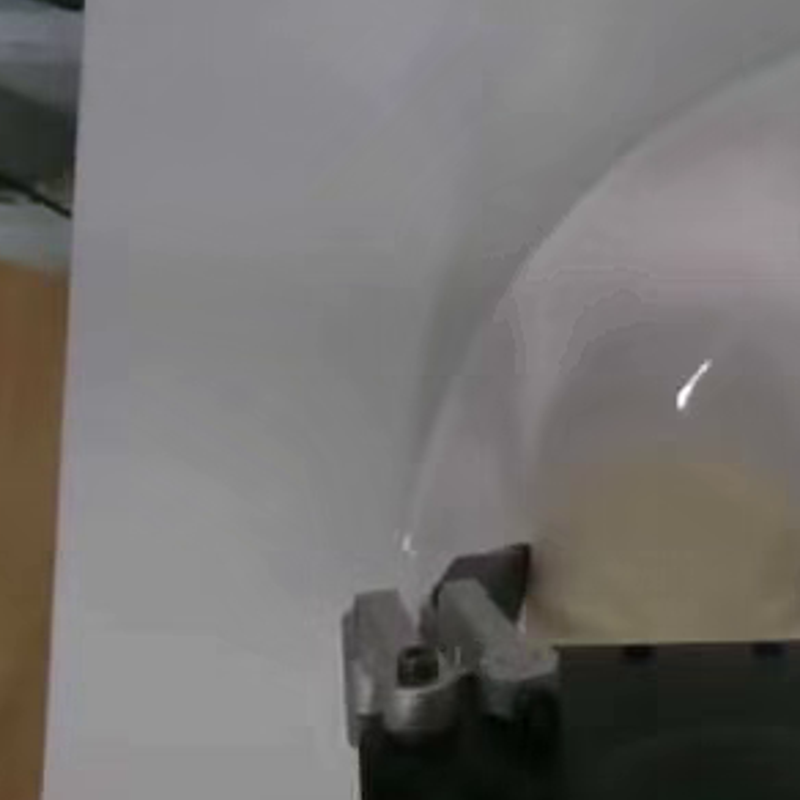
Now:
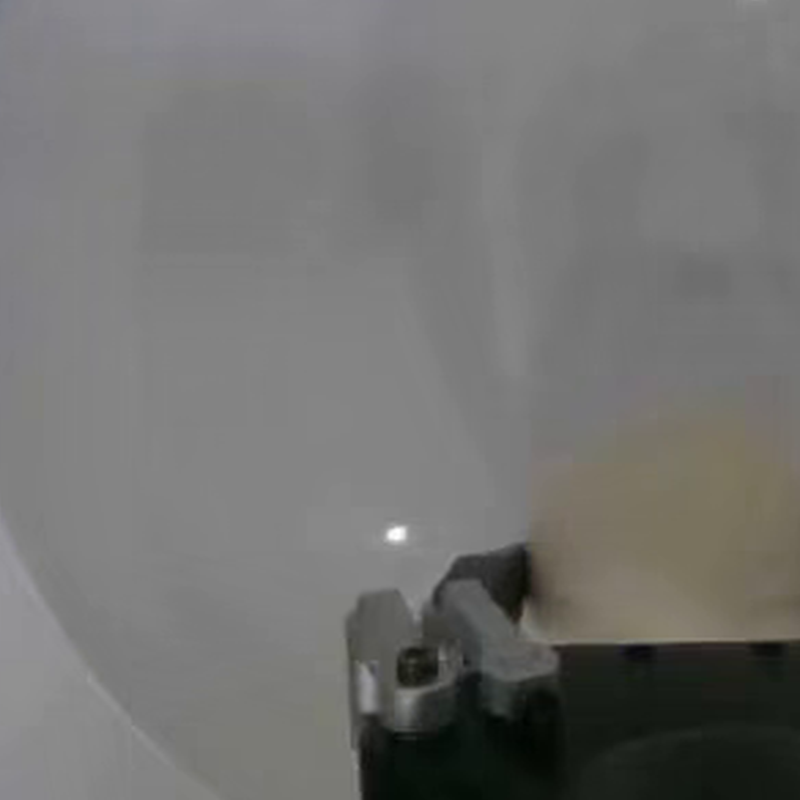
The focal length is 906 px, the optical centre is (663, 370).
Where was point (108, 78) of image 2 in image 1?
[521, 453]
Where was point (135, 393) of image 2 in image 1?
hidden
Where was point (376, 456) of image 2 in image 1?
hidden
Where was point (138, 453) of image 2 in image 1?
hidden
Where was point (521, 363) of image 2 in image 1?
out of view
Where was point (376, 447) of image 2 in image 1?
hidden
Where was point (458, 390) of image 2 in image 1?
out of view
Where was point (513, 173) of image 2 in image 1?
out of view
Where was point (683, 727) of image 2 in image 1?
on the gripper
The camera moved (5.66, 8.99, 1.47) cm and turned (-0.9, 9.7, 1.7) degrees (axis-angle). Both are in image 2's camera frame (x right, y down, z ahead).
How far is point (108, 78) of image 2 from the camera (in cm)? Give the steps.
In image 1: (521, 453)
Lens distortion: too large to triangulate
Depth ≈ 21.5 cm
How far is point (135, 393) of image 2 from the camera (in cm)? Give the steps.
In image 1: hidden, so can't triangulate
Depth ≈ 22.2 cm
